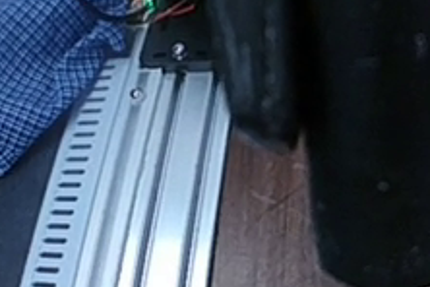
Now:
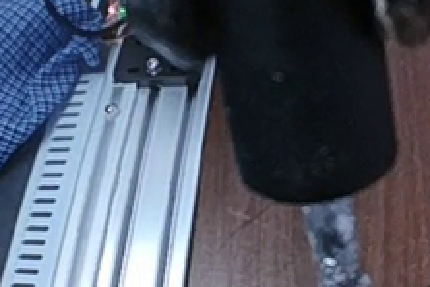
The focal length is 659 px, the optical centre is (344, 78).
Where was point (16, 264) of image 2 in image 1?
[41, 248]
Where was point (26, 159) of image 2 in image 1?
[51, 144]
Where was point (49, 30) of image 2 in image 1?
[74, 15]
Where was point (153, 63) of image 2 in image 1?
[179, 48]
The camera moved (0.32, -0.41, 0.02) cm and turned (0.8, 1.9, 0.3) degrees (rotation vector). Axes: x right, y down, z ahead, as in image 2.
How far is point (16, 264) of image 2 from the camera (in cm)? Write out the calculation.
Same point in image 1: (41, 248)
Lens distortion: too large to triangulate
Depth by eye ≈ 38.7 cm
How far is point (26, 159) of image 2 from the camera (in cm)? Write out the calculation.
Same point in image 1: (51, 144)
Lens distortion: too large to triangulate
Depth by eye ≈ 44.5 cm
